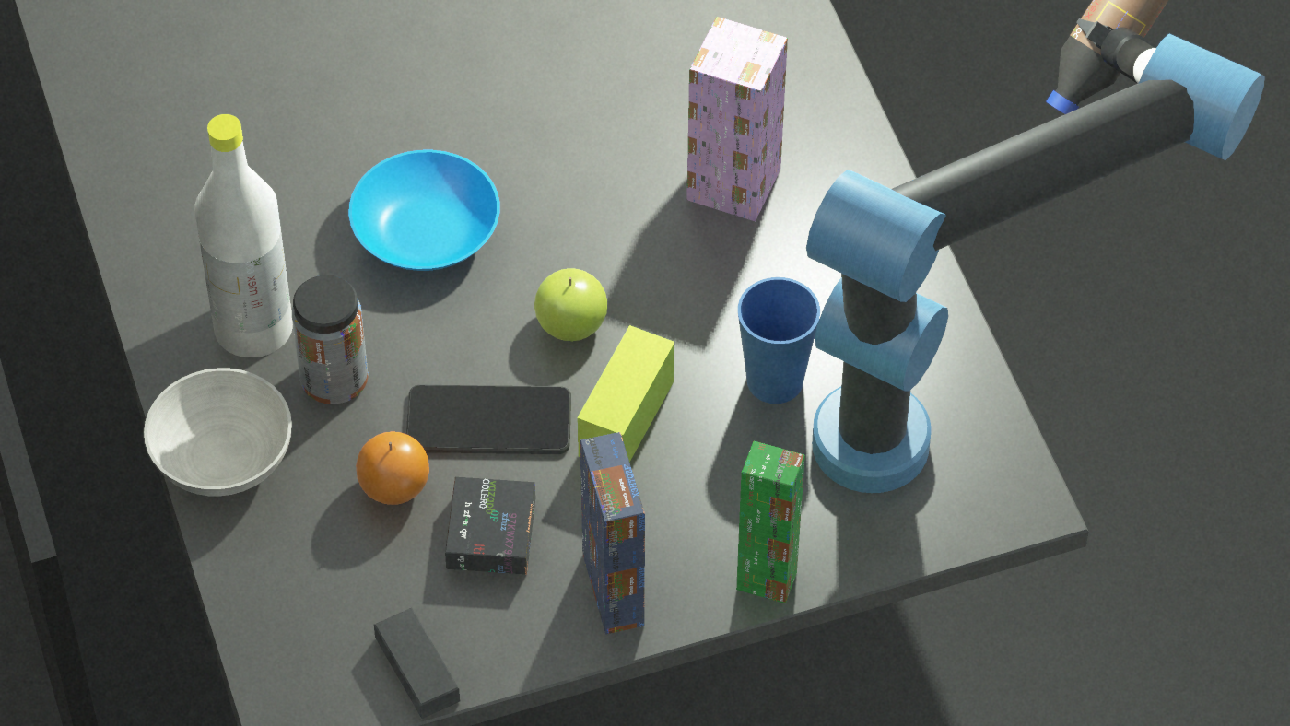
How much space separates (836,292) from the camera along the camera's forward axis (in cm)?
320.1

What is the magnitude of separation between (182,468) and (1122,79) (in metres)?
1.648

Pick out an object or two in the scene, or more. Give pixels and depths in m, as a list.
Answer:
- box (490,525): 3.294 m
- bowl (424,209): 3.539 m

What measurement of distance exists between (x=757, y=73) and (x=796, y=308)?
0.224 m

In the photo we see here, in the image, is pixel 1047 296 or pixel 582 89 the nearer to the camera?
pixel 582 89

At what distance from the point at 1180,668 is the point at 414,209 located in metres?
1.095

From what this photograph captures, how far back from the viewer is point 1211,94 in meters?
3.171

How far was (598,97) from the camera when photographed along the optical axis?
3628 mm

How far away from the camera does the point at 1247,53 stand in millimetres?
4580

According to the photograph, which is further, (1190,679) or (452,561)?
(1190,679)

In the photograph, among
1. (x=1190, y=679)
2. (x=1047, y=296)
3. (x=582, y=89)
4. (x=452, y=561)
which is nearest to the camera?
(x=452, y=561)

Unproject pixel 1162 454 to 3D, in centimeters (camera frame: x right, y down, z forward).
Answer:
(60.7, 10.8, 422.2)

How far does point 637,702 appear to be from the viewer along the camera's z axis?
13.207 feet

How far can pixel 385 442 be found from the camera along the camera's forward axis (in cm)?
330.8

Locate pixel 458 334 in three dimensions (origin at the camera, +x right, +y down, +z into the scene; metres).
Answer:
(-0.179, -0.027, 3.455)

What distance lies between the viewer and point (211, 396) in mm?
3388

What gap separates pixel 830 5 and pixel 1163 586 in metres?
0.850

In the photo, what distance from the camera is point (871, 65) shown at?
4.567m
